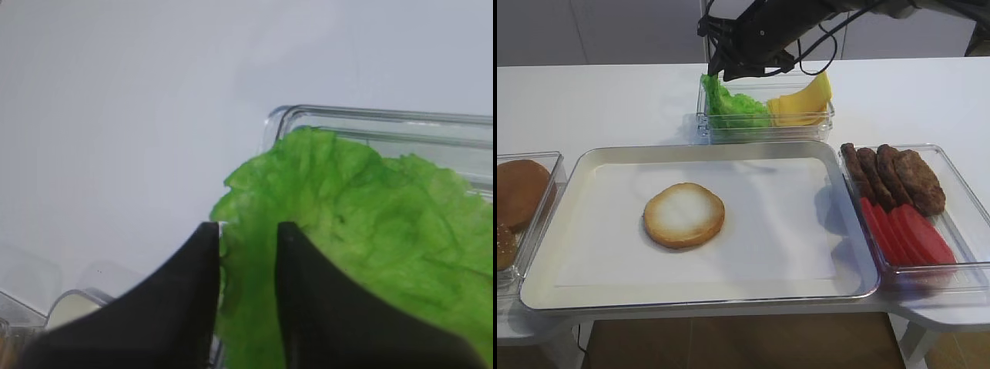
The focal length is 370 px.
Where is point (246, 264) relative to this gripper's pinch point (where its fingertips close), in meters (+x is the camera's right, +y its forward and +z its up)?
(0.000, 0.015, -0.008)

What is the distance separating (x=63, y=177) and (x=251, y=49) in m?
0.221

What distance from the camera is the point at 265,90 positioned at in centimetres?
26.8

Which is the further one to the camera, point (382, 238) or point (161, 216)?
point (161, 216)

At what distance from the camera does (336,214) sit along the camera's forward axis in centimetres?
17.0

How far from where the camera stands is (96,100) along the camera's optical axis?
1.214 feet

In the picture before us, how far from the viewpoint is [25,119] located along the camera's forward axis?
1.412ft

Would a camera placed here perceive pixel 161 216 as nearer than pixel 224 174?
No

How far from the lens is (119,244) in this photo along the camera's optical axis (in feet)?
0.995

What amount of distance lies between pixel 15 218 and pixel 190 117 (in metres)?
0.231

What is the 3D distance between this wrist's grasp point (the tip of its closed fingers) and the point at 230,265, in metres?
0.016

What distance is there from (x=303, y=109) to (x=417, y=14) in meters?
0.117

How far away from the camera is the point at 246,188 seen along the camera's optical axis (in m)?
0.144

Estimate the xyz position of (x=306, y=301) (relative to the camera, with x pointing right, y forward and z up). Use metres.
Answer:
(0.011, 0.072, -0.025)

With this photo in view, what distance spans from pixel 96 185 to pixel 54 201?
0.059 m

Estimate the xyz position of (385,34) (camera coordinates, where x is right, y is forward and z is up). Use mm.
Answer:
(84, 232, 85)

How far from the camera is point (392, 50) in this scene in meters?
0.227

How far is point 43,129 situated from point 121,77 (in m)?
0.117

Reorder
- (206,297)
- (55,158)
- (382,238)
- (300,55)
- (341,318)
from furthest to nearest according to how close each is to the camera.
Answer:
(55,158), (300,55), (382,238), (206,297), (341,318)

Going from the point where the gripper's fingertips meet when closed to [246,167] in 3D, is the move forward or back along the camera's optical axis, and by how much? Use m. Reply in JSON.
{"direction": "forward", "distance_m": 0.026}

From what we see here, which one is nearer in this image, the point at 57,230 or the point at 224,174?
the point at 224,174

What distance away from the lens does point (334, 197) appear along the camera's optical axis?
0.169 m

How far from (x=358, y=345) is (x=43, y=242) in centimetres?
36.9

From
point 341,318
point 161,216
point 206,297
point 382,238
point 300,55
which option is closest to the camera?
point 341,318

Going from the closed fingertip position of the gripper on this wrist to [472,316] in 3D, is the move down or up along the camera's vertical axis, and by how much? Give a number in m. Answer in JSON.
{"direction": "down", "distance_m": 0.032}

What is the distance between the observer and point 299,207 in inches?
6.16

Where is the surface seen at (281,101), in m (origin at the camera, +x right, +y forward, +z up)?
(0.023, 0.259, 0.049)
